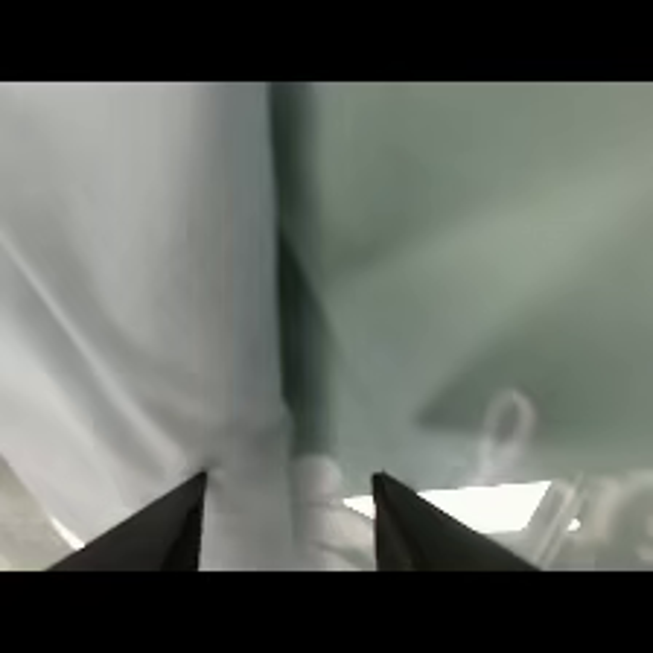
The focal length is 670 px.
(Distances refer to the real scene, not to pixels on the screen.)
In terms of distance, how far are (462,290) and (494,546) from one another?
56 mm

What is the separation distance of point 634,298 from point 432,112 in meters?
0.051

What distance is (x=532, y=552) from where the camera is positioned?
168mm

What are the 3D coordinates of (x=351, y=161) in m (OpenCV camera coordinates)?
(0.015, -0.044, 0.145)

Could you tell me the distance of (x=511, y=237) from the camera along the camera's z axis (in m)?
0.131

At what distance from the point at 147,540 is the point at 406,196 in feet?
0.301

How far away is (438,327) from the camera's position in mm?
152

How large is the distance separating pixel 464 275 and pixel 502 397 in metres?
0.030

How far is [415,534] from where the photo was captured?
15.5cm

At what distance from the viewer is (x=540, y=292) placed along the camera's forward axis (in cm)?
13.3

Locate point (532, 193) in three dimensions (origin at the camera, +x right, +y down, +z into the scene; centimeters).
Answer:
(4.6, -3.2, 12.5)

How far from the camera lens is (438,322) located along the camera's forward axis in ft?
0.497

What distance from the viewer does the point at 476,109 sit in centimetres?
12.4

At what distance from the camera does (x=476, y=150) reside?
5.02 inches

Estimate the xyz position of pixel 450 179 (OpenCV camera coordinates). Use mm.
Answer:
(33, -37, 134)

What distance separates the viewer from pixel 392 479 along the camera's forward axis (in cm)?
18.9

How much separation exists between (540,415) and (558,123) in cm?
6.2

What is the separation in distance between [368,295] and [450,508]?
63mm
